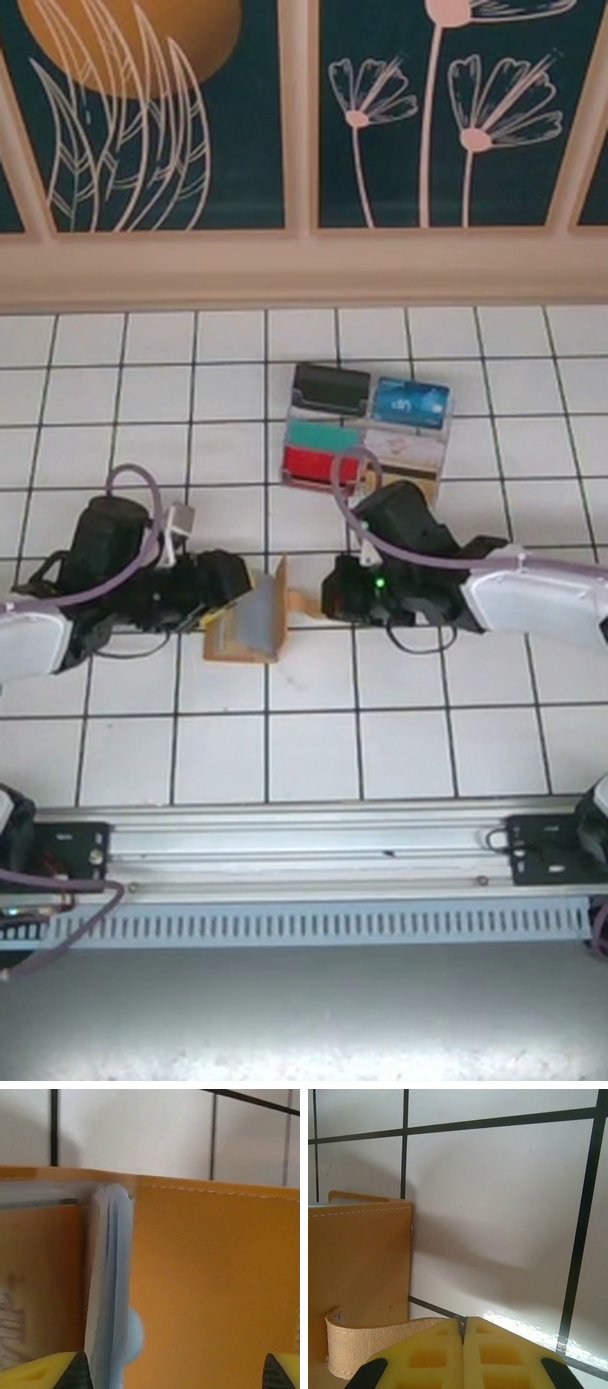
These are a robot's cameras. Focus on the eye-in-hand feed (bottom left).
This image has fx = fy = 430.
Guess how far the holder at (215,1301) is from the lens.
13.2 cm
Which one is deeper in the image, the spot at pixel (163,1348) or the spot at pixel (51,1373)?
the spot at pixel (163,1348)
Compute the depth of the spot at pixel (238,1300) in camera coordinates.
12.9 cm
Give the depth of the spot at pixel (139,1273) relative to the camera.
14.2 cm
